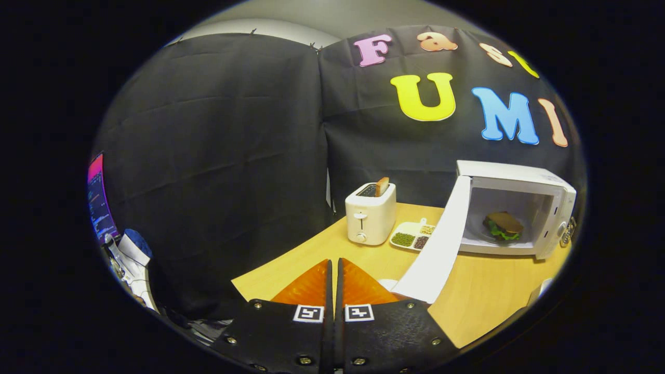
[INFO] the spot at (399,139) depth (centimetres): 78
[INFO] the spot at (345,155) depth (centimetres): 99
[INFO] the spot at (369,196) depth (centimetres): 52
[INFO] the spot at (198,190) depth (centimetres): 52
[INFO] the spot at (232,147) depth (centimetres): 60
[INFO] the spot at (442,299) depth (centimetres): 24
